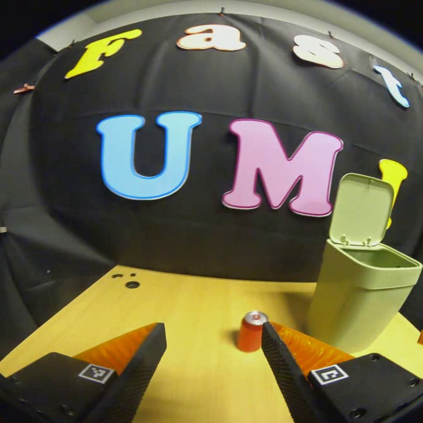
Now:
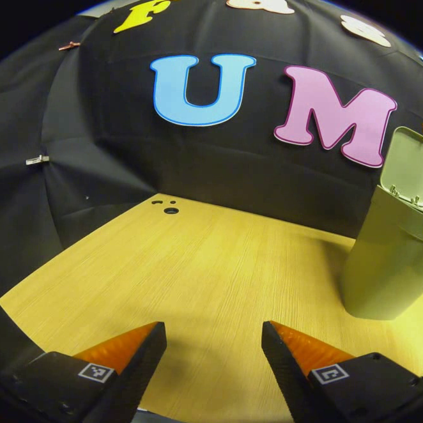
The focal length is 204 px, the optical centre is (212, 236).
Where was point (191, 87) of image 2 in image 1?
[138, 155]
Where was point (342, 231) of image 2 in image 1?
[303, 278]
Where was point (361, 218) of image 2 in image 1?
[318, 265]
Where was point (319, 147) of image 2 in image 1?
[267, 208]
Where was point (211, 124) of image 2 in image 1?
[160, 196]
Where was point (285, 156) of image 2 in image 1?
[236, 221]
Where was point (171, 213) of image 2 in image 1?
[133, 287]
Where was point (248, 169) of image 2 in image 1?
[201, 237]
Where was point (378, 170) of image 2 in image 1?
[328, 218]
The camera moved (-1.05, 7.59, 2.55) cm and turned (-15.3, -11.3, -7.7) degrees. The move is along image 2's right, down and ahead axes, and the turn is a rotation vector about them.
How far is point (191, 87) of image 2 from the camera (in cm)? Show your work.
Match in image 1: (138, 155)
Lens distortion: too large to triangulate
Depth ≈ 47.7 cm
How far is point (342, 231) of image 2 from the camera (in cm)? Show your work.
Match in image 1: (303, 278)
Lens distortion: too large to triangulate
Depth ≈ 62.5 cm
